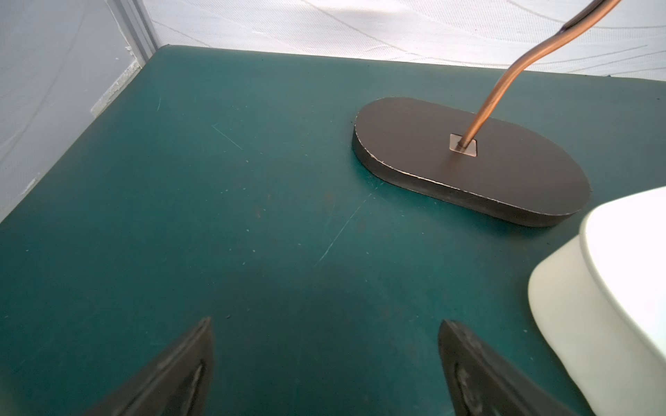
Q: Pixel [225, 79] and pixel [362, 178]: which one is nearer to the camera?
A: pixel [362, 178]
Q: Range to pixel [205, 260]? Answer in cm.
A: 16.8
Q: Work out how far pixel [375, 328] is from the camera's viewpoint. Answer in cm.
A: 14.9
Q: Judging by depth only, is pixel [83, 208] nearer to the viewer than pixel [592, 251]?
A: nope
